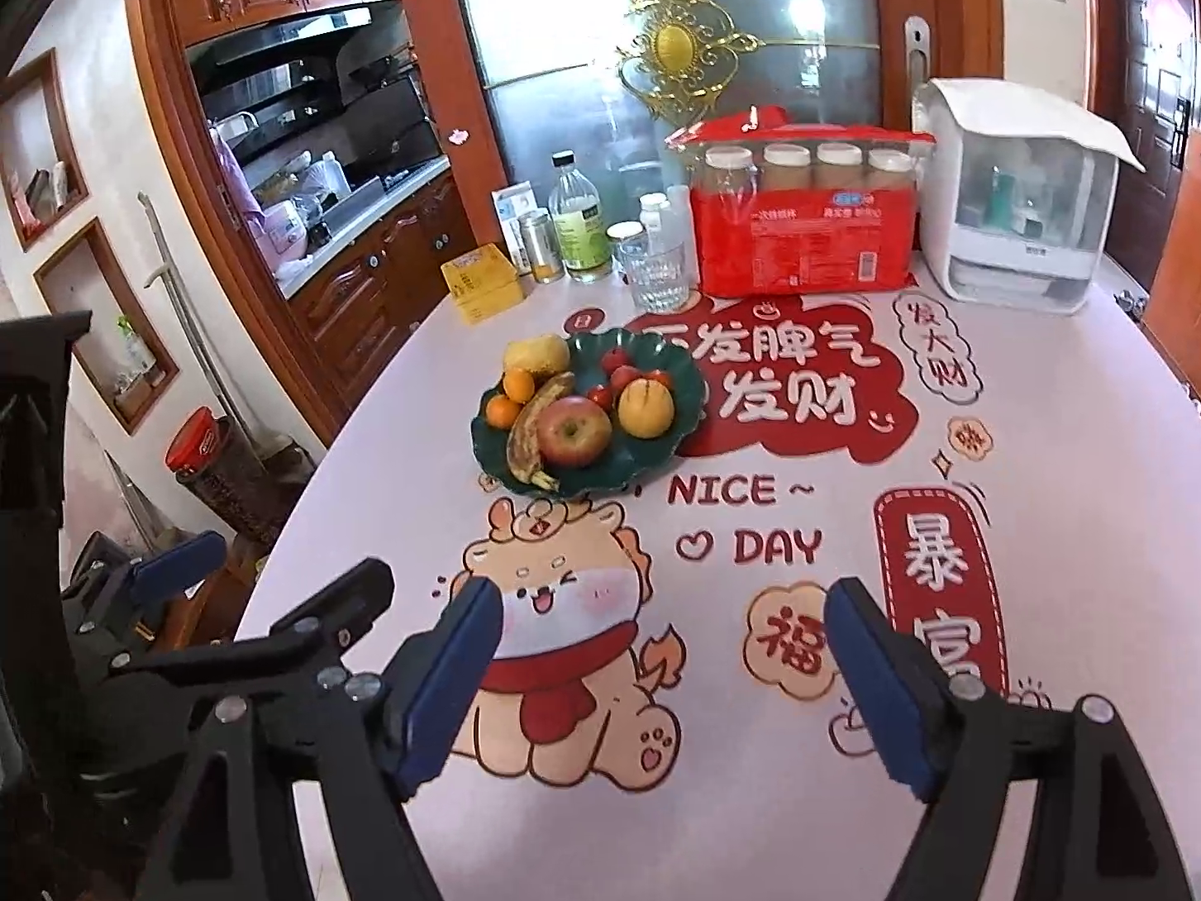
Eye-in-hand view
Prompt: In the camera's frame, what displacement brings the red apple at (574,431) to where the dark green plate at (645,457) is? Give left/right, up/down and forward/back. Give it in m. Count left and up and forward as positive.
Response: [-0.063, -0.023, 0.021]

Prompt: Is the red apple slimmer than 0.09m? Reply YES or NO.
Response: YES

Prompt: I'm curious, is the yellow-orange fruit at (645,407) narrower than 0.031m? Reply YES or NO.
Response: NO

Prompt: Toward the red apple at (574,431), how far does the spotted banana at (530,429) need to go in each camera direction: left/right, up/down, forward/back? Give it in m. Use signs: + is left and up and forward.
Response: [-0.048, -0.003, -0.028]

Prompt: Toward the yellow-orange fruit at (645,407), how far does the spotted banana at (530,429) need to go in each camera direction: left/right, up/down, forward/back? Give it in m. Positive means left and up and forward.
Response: [-0.111, 0.019, -0.020]

